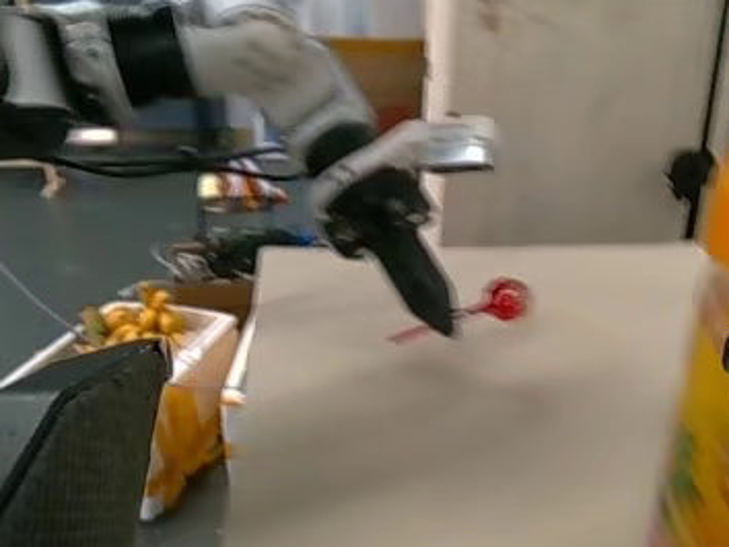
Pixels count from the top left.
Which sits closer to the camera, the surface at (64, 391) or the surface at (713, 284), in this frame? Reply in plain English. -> The surface at (64, 391) is closest.
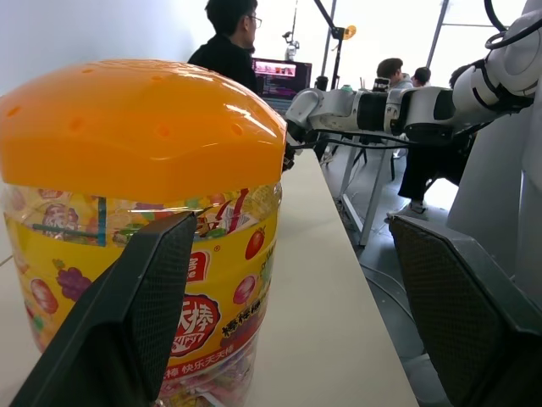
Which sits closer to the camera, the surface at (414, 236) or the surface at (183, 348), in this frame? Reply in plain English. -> The surface at (414, 236) is closest.
